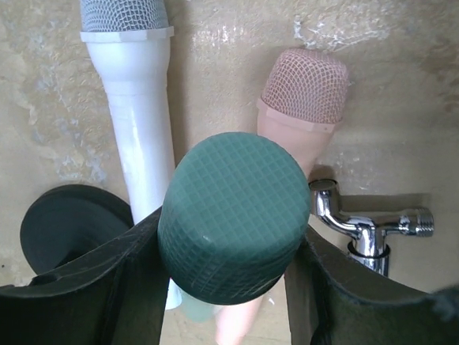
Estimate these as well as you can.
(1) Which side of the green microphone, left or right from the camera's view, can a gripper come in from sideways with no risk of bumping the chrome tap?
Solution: left
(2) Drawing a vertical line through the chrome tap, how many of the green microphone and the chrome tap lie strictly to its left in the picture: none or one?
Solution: one
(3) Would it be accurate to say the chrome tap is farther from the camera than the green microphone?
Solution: yes
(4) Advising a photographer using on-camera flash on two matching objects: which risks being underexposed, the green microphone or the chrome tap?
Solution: the chrome tap
